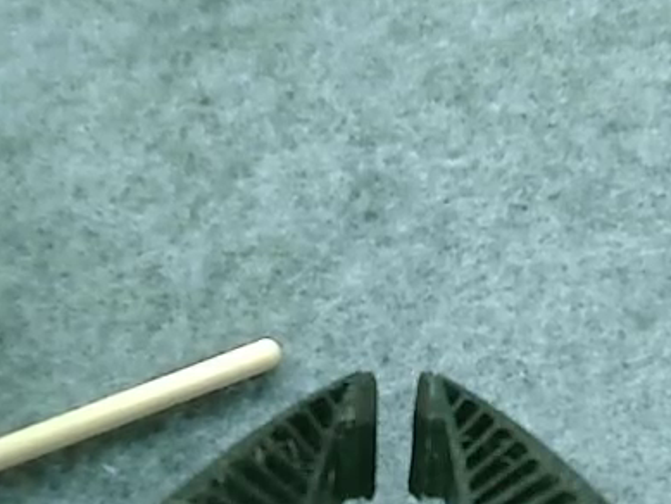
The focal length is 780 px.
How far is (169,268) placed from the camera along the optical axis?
0.225 metres

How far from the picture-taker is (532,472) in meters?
0.102

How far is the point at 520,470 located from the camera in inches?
4.04

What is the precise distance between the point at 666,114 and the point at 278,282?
0.123 metres

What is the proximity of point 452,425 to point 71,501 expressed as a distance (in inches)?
5.54

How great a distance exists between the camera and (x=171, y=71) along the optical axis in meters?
0.232

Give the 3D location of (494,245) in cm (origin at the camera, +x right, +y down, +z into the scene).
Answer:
(4.5, -0.2, 22.0)

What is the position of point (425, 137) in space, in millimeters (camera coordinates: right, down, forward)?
(26, -33, 225)

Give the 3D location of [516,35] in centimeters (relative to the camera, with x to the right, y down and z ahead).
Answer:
(5.4, -6.4, 22.8)

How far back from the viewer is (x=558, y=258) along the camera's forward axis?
21.9cm

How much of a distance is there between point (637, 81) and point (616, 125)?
0.015 meters

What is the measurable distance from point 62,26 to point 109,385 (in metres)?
0.104

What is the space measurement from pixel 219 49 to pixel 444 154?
0.236ft

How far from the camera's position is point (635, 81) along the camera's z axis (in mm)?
225

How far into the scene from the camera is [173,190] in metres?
0.227

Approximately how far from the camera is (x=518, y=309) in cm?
21.7

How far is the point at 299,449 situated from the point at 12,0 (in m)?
0.184

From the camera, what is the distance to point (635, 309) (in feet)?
0.707
